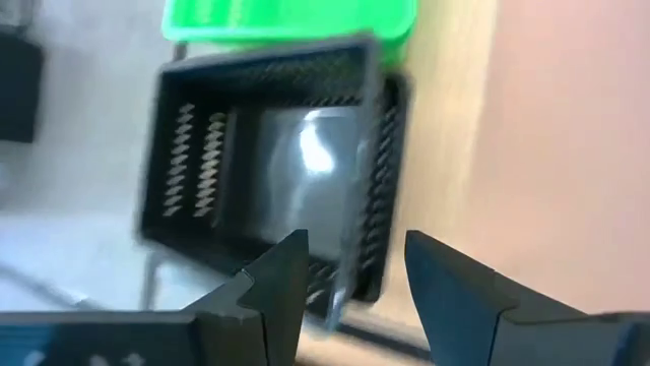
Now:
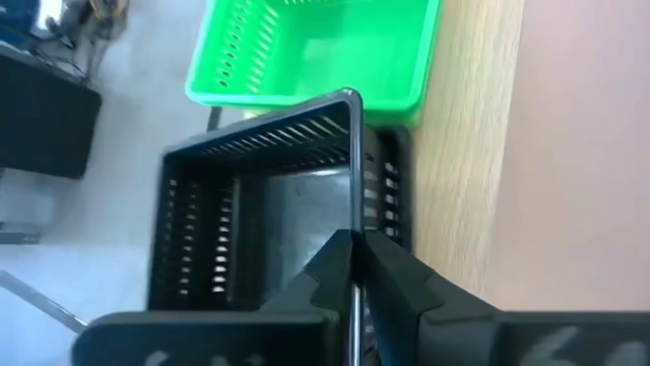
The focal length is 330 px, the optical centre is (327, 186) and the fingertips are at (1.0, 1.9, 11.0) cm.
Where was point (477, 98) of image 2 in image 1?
[463, 26]
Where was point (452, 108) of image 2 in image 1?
[437, 37]
